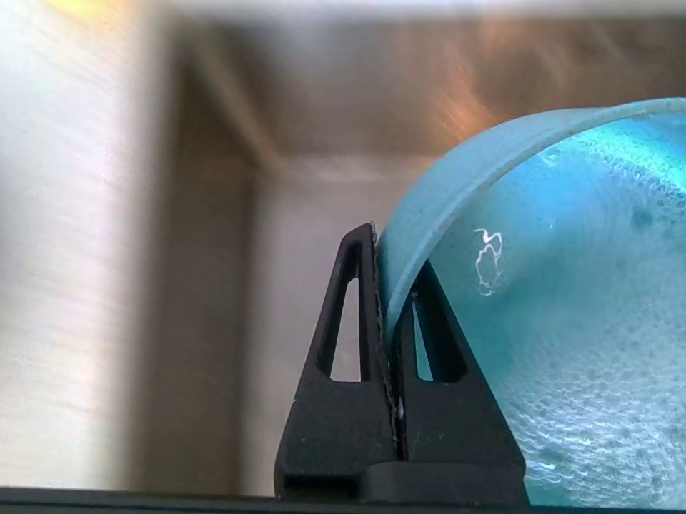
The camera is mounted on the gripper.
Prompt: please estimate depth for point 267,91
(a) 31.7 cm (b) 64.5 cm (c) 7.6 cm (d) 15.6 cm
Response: a

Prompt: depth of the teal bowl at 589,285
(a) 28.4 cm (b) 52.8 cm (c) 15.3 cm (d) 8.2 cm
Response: c

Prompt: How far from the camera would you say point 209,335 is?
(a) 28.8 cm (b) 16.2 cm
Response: a

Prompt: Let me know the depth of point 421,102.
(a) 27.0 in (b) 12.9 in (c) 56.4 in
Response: b

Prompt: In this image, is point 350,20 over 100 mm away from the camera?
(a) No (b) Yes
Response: b

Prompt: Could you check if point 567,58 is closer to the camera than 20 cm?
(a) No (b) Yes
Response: a

